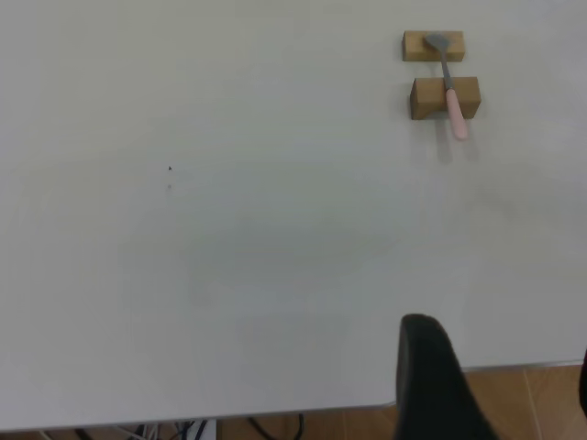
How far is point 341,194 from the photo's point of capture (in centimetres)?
53.2

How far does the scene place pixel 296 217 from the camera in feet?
1.715

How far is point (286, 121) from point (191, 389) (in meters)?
0.274

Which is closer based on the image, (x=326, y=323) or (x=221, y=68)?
(x=326, y=323)

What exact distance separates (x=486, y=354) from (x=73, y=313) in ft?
1.148

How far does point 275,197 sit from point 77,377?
0.230 metres

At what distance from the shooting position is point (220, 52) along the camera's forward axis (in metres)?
0.609

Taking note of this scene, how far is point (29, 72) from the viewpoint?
600mm

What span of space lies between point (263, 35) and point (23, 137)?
27.0 cm

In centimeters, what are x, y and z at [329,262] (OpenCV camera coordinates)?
(2.7, 3.2, 50.3)

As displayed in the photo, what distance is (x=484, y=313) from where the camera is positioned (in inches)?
18.96

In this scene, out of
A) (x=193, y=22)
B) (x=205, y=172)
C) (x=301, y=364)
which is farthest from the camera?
(x=193, y=22)

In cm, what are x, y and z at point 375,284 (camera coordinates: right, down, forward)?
(6.7, 5.1, 49.4)

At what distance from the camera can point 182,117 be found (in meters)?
0.573

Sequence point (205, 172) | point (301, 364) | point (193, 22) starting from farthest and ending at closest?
point (193, 22)
point (205, 172)
point (301, 364)

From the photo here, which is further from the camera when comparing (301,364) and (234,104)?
(234,104)

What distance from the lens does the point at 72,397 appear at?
45.7 cm

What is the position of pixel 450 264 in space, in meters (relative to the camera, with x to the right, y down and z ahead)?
(0.134, 0.033, 0.501)

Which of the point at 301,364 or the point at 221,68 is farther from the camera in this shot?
the point at 221,68

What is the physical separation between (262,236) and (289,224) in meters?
0.028

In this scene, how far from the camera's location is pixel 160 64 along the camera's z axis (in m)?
0.602

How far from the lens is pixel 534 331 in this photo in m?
0.473

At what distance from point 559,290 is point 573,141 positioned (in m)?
0.158
